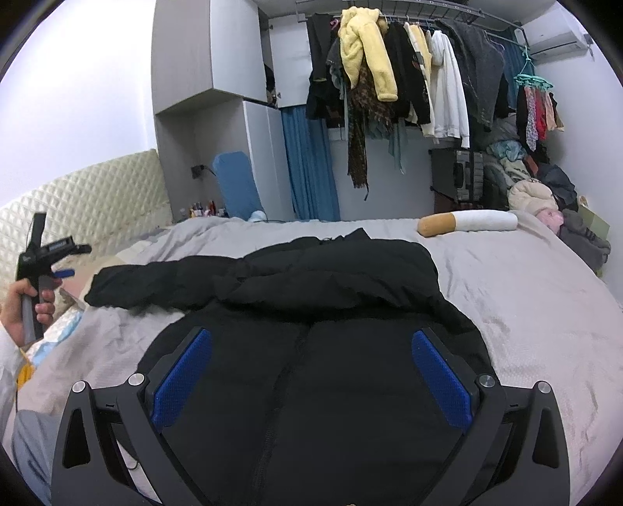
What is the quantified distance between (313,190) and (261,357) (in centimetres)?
206.0

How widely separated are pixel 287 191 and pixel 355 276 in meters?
1.877

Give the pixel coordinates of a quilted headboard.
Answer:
[86,202]

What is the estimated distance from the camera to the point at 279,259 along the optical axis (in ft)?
1.650

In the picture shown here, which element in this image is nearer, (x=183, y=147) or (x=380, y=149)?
(x=183, y=147)

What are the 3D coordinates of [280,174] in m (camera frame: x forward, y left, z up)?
(1.965, 0.246, 0.733)

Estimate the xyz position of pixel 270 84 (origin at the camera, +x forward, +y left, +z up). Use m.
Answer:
(1.753, 0.364, 1.621)

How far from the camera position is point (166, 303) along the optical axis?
0.511 meters

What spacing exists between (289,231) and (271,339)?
2.035 ft

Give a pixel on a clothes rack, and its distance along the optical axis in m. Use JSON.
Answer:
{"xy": [409, 78], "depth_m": 0.898}

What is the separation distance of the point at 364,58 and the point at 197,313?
1.372 metres

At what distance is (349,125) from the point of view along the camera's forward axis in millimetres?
1331

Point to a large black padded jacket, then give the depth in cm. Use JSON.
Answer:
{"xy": [312, 350], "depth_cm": 32.8}

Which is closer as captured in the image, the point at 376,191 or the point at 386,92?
the point at 386,92

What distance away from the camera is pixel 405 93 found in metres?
0.966

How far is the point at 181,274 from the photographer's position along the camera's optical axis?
554mm

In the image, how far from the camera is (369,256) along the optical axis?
426mm

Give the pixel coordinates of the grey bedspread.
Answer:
[526,296]

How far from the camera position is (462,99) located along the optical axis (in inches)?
34.90

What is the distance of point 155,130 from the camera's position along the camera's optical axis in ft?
3.535

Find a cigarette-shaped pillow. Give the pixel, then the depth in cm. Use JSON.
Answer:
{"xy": [467, 223], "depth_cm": 69.8}

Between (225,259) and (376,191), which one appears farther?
(376,191)
